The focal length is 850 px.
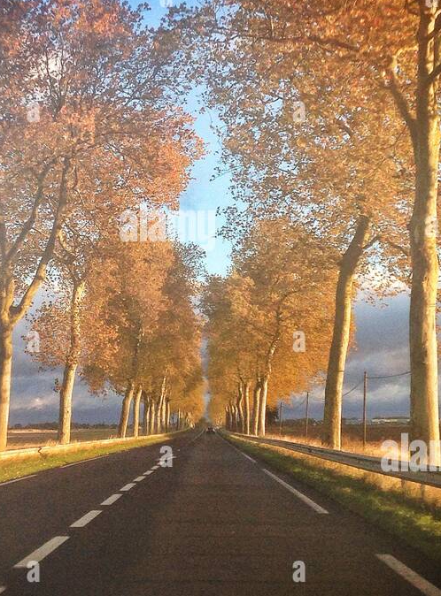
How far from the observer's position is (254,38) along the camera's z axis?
57.8 feet

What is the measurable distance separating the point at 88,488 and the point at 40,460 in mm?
11451

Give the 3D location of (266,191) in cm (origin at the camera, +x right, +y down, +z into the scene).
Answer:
(146, -341, 2711)

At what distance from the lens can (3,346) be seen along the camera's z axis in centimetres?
2571

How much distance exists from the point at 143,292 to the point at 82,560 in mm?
30978

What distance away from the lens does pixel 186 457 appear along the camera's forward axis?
3221cm

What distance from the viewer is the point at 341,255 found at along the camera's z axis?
2935 cm

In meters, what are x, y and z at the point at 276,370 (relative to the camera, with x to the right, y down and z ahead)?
(3.79, 4.91, 58.62)

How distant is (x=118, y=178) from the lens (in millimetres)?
26762

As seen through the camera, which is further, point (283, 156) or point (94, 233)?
point (94, 233)

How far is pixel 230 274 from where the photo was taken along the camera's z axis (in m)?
57.9

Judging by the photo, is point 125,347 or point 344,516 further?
point 125,347

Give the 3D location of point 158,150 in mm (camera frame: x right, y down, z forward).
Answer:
(-1932, -4548, 25944)

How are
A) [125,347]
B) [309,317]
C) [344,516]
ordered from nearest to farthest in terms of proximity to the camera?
[344,516] → [309,317] → [125,347]

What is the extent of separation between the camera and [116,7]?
25448 millimetres

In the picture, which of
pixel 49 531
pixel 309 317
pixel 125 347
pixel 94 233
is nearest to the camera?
pixel 49 531

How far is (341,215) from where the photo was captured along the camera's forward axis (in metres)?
26.7

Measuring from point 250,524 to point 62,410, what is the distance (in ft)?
88.4

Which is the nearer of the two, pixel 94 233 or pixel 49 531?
pixel 49 531

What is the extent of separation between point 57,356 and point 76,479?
12962mm

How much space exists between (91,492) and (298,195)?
45.5ft

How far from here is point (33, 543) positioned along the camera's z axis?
923cm

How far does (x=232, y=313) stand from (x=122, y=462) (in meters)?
26.6
